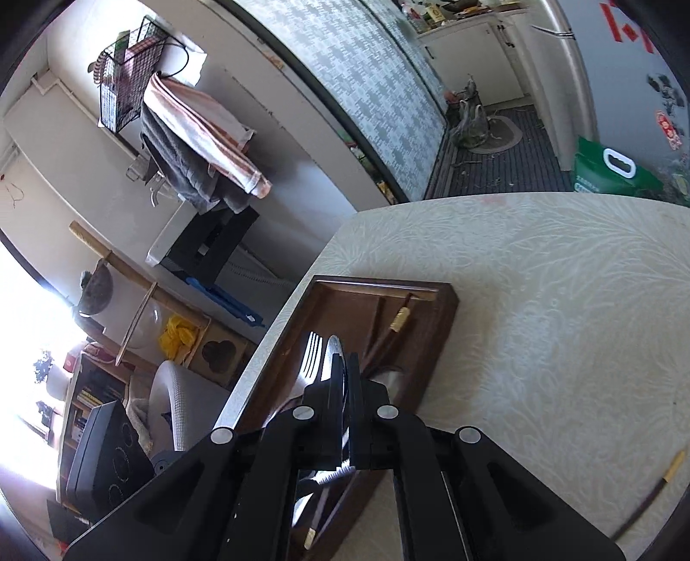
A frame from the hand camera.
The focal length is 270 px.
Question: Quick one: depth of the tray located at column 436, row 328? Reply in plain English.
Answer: Somewhere near 190 mm.

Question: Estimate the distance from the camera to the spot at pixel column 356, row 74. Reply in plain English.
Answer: Around 737 mm.

